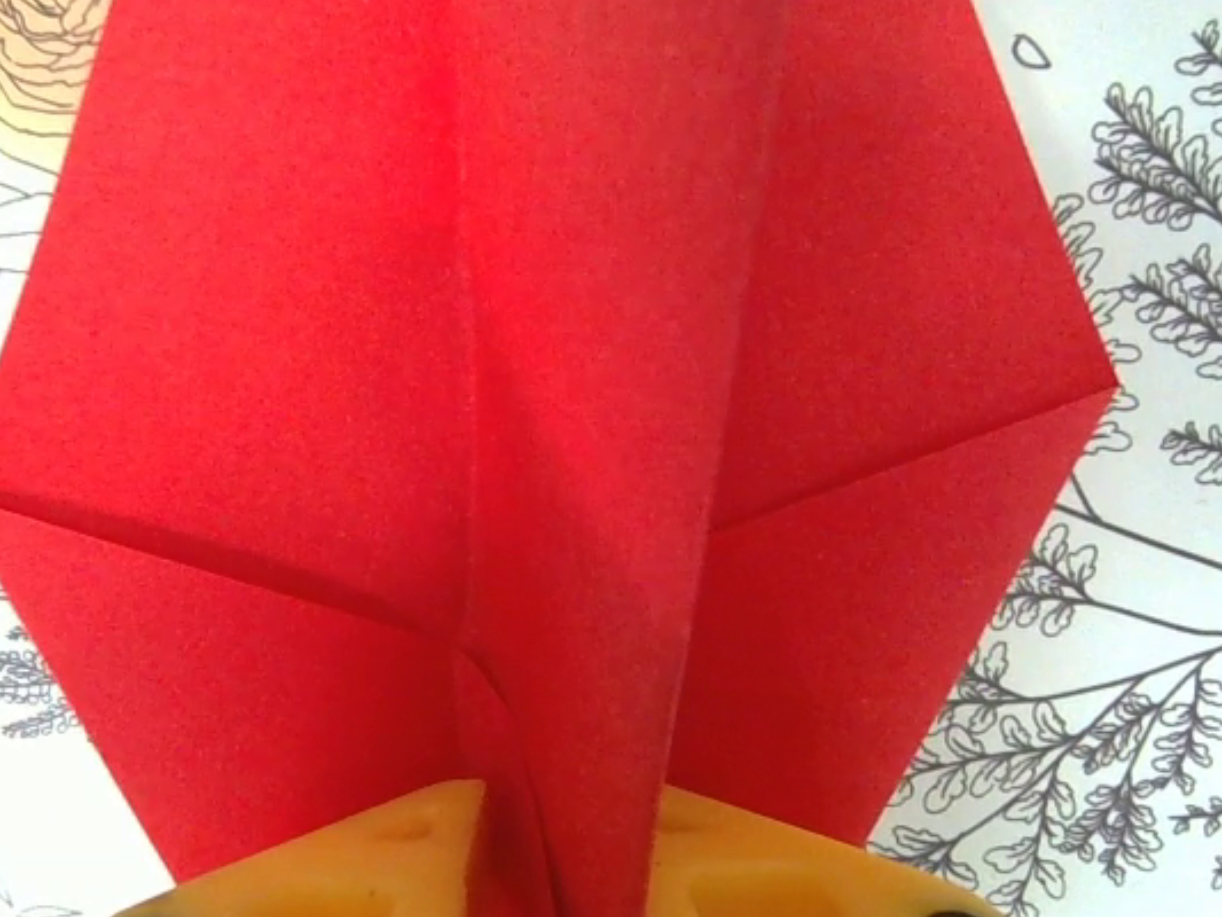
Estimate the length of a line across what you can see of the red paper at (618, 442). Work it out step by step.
Actual size: about 10.1 cm
Edge pixels: (41, 252), (1009, 572)
Apparent size = sqrt((1009 - 41)^2 + (572 - 252)^2) = 1020 px
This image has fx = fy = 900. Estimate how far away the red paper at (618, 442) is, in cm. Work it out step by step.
Distance = focal length * actual size / apparent size = 900 * 10.1 / 1020 = 8.9 cm
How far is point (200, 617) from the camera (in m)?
0.089
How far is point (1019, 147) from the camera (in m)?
0.087
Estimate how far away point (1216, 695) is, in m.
0.094
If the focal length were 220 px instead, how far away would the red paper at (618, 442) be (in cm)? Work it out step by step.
Distance = focal length * actual size / apparent size = 220 * 10.1 / 1020 = 2.2 cm
